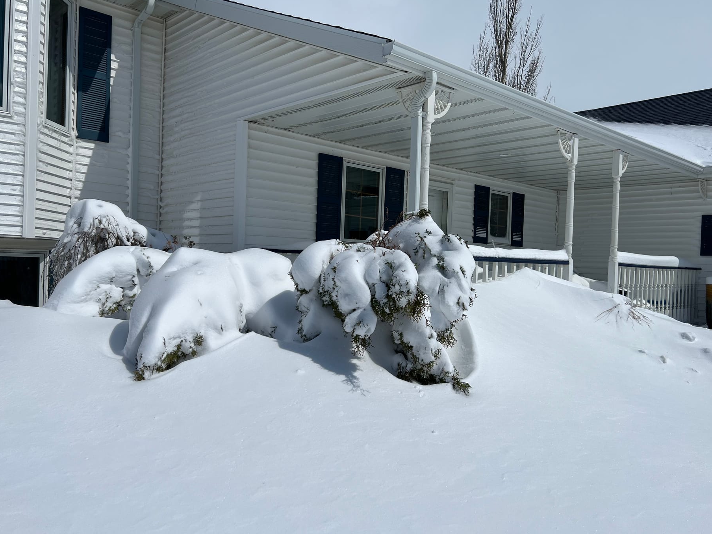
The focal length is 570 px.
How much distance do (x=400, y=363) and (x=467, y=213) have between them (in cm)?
816

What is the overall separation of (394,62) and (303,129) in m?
3.22

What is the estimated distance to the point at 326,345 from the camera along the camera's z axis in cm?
467

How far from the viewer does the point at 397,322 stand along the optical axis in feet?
14.9

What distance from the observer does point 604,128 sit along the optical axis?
8.90m

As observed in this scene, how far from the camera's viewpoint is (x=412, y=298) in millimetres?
4313

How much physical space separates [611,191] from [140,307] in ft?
40.1

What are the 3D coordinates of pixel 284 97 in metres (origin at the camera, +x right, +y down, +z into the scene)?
(-0.91, -2.17, 7.30)

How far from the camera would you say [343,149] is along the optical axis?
9.79m

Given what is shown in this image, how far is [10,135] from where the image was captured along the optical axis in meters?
6.73

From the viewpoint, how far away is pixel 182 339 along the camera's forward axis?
4.20 meters

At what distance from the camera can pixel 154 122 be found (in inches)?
373

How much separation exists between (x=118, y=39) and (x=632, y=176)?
10073 mm

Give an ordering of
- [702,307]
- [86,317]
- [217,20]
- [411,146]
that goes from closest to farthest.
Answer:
[86,317]
[411,146]
[217,20]
[702,307]

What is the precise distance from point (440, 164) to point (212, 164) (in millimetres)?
4797

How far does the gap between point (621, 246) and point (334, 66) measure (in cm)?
959

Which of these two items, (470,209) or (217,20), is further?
(470,209)

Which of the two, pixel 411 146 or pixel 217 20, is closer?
pixel 411 146

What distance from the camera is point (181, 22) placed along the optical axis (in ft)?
29.9

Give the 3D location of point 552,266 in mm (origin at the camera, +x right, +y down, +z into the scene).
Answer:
(3036, -15, 8782)

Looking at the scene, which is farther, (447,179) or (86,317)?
(447,179)

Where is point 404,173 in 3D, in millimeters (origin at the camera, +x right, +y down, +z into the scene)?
(923, -1794, 10903)

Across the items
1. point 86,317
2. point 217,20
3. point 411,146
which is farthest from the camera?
point 217,20
